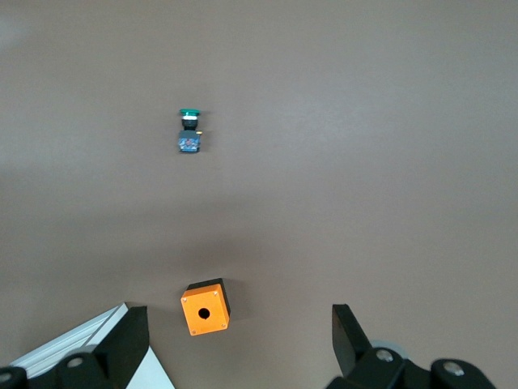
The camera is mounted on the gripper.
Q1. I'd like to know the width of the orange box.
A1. I'd put it at 8.3cm.

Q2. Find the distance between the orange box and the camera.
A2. That's 58.5cm.

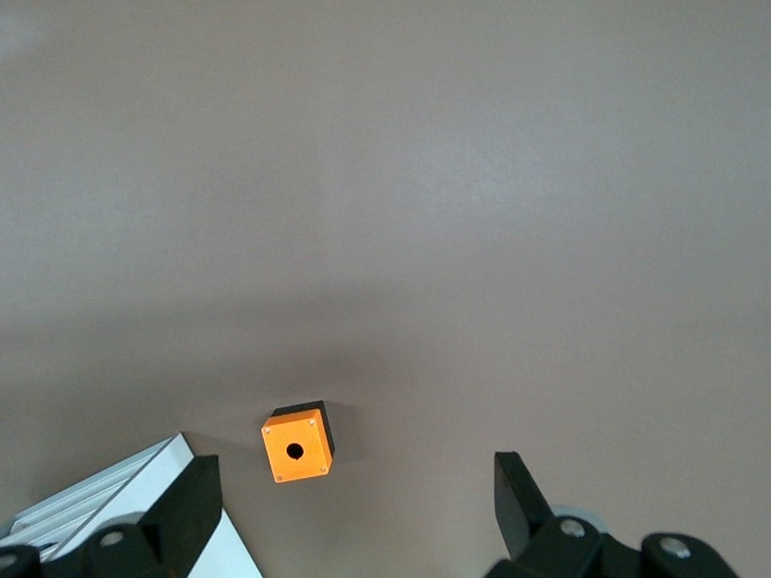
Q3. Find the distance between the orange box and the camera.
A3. That's 59.7cm.

